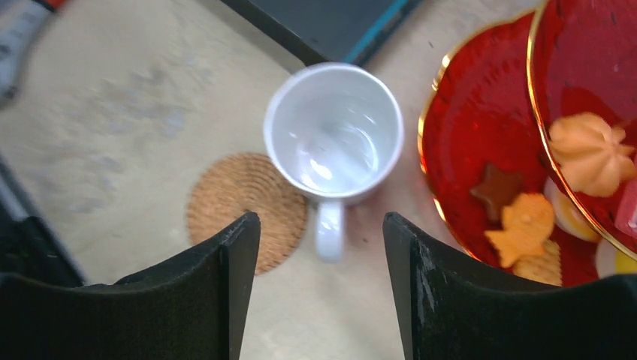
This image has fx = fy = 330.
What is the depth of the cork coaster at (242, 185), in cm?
30.2
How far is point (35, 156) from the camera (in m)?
0.314
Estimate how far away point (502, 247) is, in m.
0.240
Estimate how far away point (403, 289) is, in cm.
11.5
